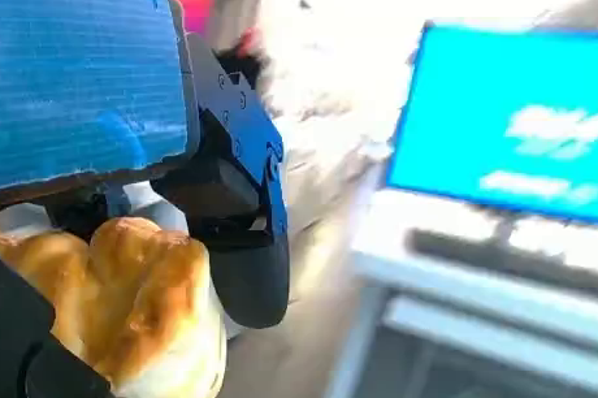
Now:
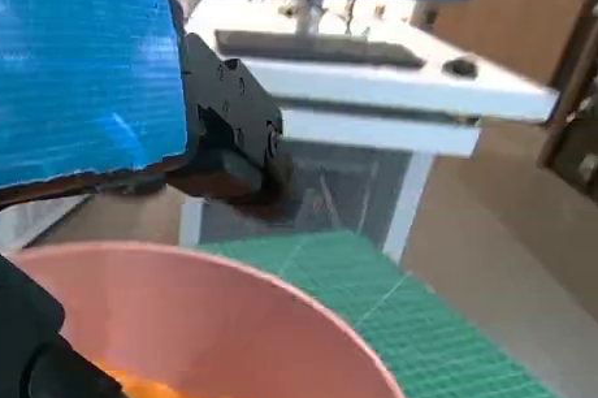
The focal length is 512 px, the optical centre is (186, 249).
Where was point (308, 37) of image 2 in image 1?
[498, 248]
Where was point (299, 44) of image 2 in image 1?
[488, 255]
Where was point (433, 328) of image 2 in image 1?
out of view
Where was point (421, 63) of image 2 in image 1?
out of view
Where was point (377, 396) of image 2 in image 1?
out of view
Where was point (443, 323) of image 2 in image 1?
out of view
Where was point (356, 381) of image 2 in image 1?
out of view
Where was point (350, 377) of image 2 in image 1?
out of view
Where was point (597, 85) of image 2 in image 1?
out of view
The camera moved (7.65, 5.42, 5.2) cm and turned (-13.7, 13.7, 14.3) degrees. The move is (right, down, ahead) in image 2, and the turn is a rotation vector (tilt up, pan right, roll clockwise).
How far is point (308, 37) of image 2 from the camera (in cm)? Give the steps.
Same point in image 1: (498, 248)
Lens distortion: small
With the camera's turn undone = (498, 248) rotated by (13.7, -13.7, -14.3) degrees = (336, 72)
Disparity in y = 72 - 37 = 35 px
Pixels from centre = 72 - 249 = -177 px
Depth = (focal length * move down - pixels from centre * move ahead) / disparity = (512 * 5.42 - (-177) * 5.2) / 35 = (2775.04 - (-920.4)) / 35 = 3695.44 / 35 = 105.6 cm
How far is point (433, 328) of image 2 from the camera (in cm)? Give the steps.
Same point in image 1: out of view, so can't triangulate
Depth by eye: about 36.0 cm
